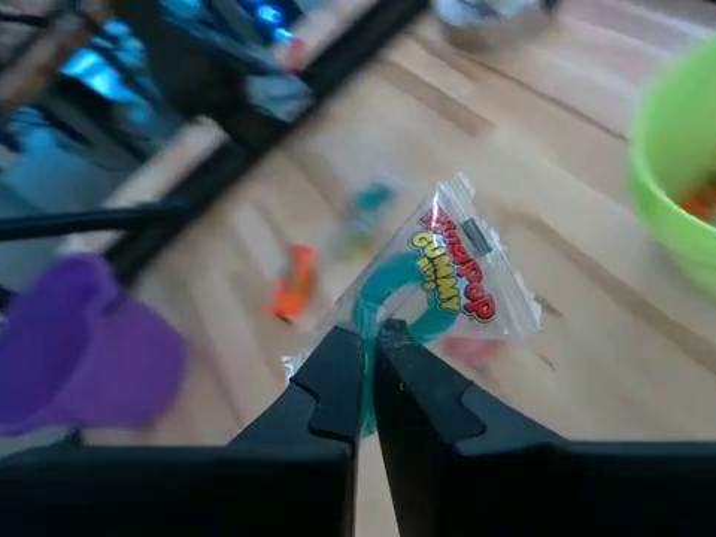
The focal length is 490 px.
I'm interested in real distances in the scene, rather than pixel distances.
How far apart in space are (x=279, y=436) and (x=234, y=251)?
0.503 m

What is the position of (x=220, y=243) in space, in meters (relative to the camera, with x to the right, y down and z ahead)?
(-0.162, -0.029, 0.562)

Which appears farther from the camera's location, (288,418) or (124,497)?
(288,418)

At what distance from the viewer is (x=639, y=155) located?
0.261 metres

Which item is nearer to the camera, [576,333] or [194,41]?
[576,333]

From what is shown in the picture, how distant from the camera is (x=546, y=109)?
1.449ft

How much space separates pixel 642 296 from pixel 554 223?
3.33 inches

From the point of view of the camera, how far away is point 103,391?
39.3 centimetres

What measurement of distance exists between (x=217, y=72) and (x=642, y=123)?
0.393 metres

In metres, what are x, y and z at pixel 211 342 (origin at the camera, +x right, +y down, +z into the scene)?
(-0.153, 0.077, 0.497)

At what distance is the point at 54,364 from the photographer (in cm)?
47.5

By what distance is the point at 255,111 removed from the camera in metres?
0.563

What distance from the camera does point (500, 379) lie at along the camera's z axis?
353 mm

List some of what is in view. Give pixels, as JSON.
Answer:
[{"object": "clear gummy packet", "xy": [442, 284]}]

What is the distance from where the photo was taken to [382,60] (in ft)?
1.906

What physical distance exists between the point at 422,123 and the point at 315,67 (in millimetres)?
190

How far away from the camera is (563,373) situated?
337mm

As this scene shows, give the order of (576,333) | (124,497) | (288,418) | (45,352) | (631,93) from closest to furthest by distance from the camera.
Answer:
(124,497), (288,418), (576,333), (631,93), (45,352)
